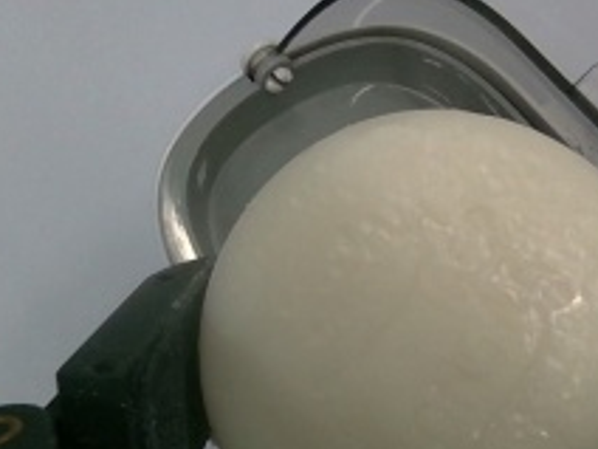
closest to cam between the surface at (91, 88) and the surface at (562, 18)?
The surface at (562, 18)

Is the surface at (114, 207) nearer the camera than the surface at (387, 357) is?
No

Estimate how far from the lens the surface at (165, 4) is. No need to be exact.
About 21 cm

What's the distance between the surface at (387, 357) and the surface at (91, 88)? No need to be exact.
About 17 cm

If I'm looking through this camera, how far away is the surface at (401, 199)? No need to be exact.
About 8 cm

camera to the surface at (162, 120) distance pls
No need to be exact.
About 20 cm

I want to know how far the surface at (165, 4) is from the surface at (114, 207). No need to be exact.
About 7 cm

